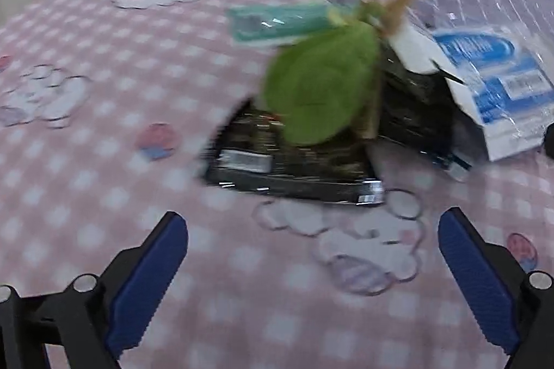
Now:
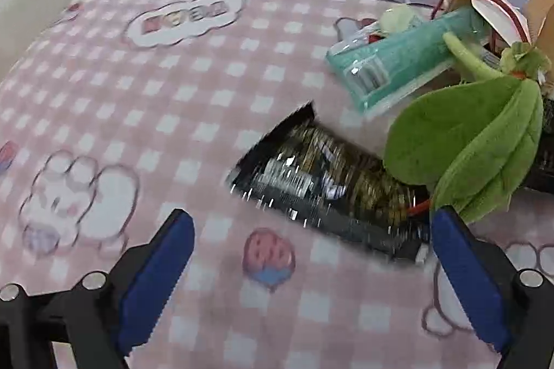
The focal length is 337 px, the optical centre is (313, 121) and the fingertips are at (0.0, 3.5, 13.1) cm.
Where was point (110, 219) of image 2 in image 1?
[63, 105]
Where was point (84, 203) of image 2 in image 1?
[50, 96]
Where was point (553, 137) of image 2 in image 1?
[437, 109]
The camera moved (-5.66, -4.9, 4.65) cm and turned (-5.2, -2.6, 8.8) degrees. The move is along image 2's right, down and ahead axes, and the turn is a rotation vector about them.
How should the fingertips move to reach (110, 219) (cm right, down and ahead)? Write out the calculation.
Same point in image 1: (63, 105)
Lens distortion: too large to triangulate
Depth ≈ 13.7 cm
Right of the camera ≈ -9.9 cm
Down from the camera ≈ 4.8 cm
Offset = (right, down, depth) - fingertips = (-9.9, 4.8, 13.7) - (0.0, 3.5, 13.1) = (-9.9, 1.3, 0.6) cm
Is that point where the fingertips would close? no
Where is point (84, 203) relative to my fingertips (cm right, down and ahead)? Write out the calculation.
Same point in image 1: (50, 96)
Lens distortion: too large to triangulate
Depth ≈ 14.1 cm
Right of the camera ≈ -11.8 cm
Down from the camera ≈ 4.3 cm
Offset = (right, down, depth) - fingertips = (-11.8, 4.3, 14.1) - (0.0, 3.5, 13.1) = (-11.8, 0.8, 1.0) cm
Is that point where the fingertips would close? no
